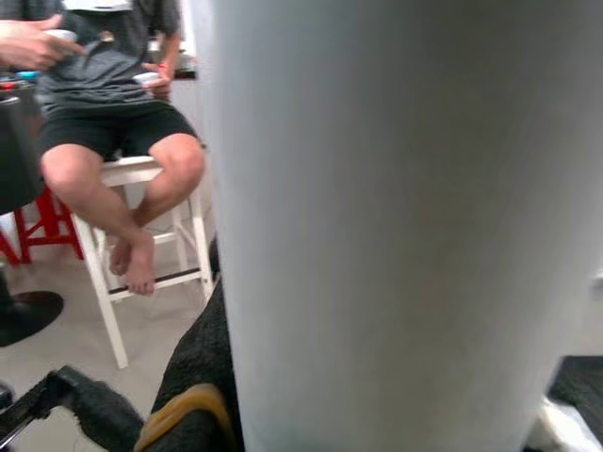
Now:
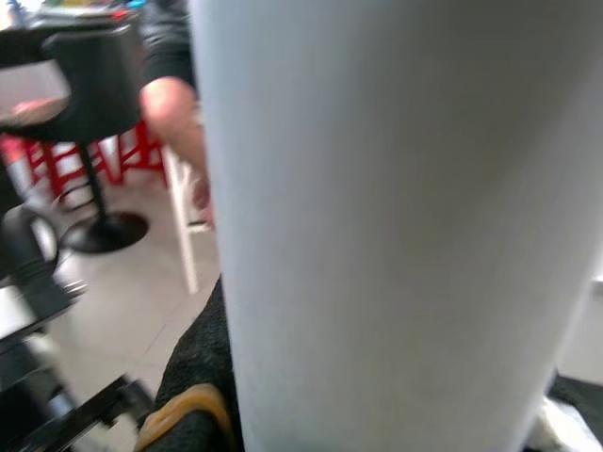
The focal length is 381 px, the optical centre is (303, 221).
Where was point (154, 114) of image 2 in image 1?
[57, 182]
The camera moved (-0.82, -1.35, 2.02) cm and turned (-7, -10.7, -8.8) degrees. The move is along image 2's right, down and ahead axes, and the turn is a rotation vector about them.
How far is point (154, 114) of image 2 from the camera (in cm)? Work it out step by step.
Same point in image 1: (57, 182)
Lens distortion: small
With the camera's turn undone = (57, 182) rotated by (7, 10.7, 8.8) degrees = (155, 110)
Disparity in y = 110 - 114 = -4 px, too small to triangulate
Estimated depth ≈ 86.7 cm
